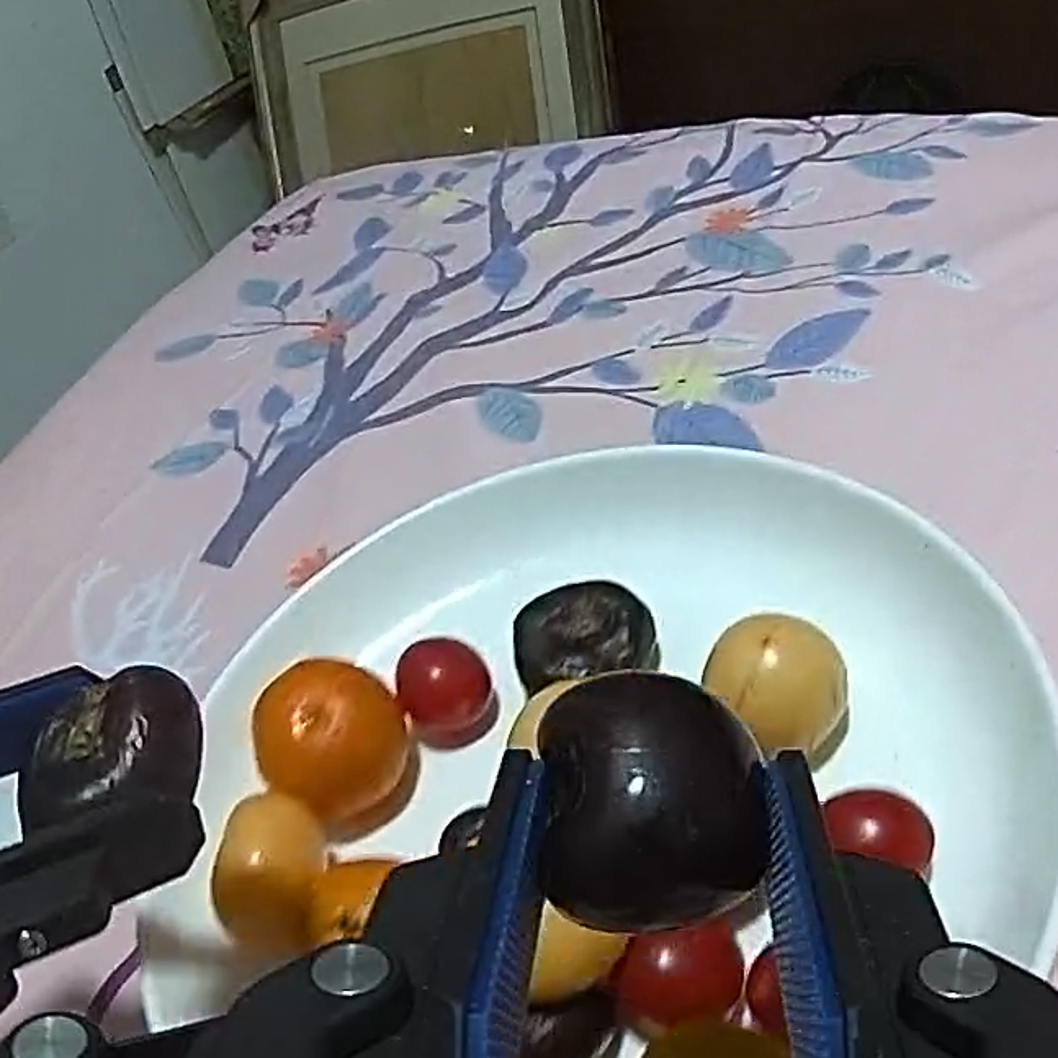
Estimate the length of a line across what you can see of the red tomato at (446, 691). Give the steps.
Physical size ≈ 3.2 cm
Endpoints: (422, 642), (470, 738)
Apparent size = √((470 - 422)² + (738 - 642)²) = 107 px
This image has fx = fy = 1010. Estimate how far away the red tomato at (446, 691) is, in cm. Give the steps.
Depth = focal length · physical size / apparent size = 1010 · 3.2 / 107 = 30.2 cm
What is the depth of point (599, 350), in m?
0.462
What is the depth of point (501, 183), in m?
0.634
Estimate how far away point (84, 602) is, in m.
0.409
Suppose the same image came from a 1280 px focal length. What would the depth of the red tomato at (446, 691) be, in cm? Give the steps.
Depth = focal length · physical size / apparent size = 1280 · 3.2 / 107 = 38.3 cm
